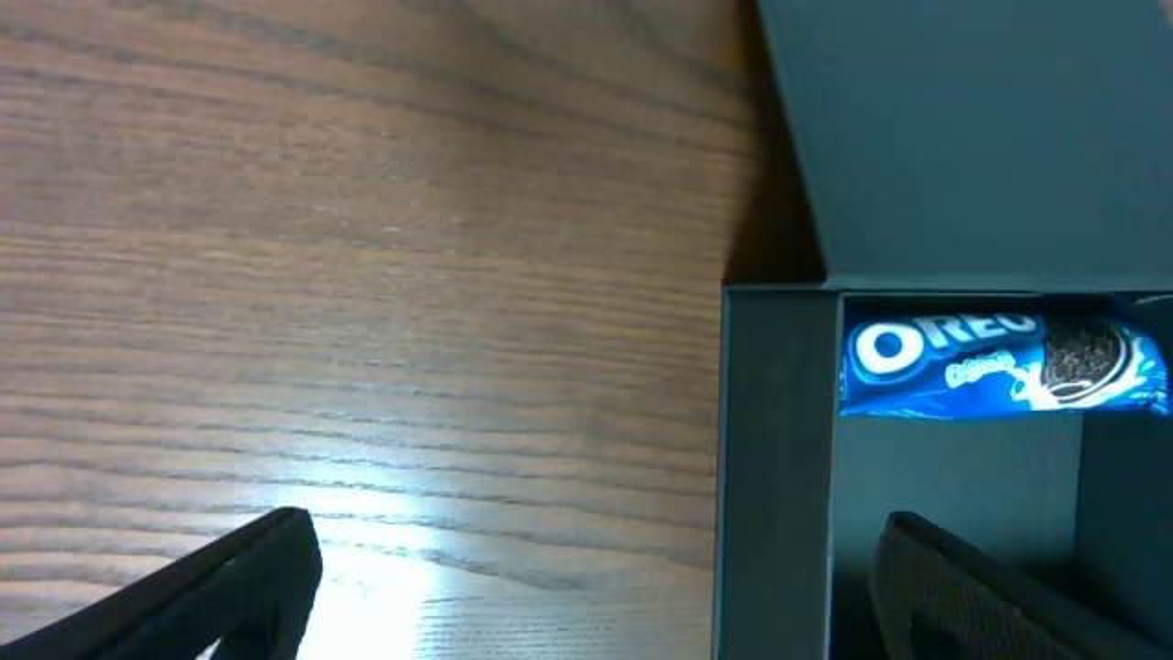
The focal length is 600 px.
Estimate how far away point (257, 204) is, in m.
0.223
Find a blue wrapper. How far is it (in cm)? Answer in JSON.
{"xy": [966, 365], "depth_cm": 23.5}
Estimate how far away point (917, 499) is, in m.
0.288
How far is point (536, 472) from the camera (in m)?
0.252
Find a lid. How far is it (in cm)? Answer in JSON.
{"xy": [979, 109], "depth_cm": 22.2}
